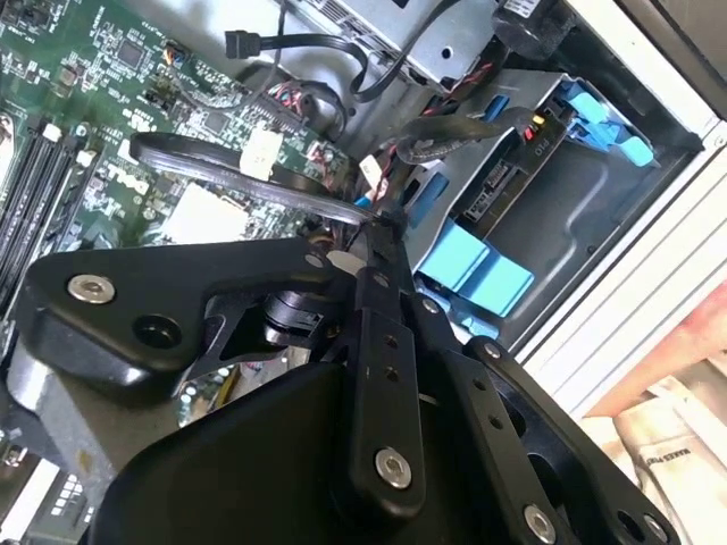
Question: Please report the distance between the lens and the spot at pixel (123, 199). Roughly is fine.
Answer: 12 inches

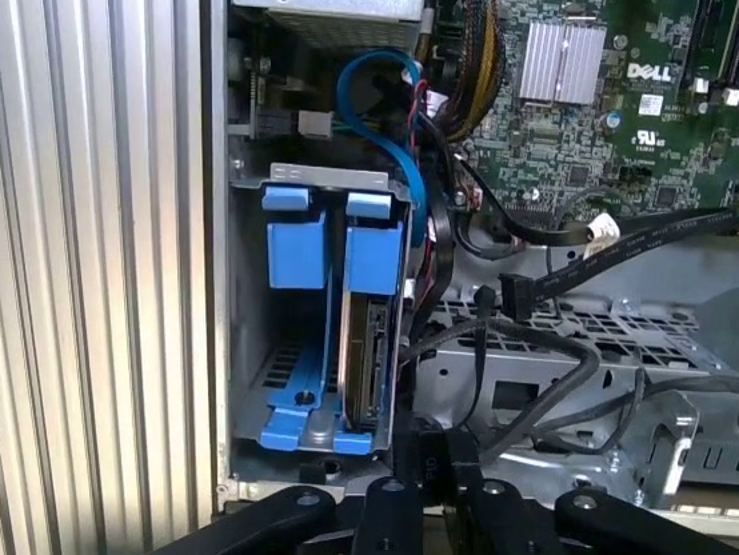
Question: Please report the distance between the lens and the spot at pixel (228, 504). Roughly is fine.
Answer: 9 inches

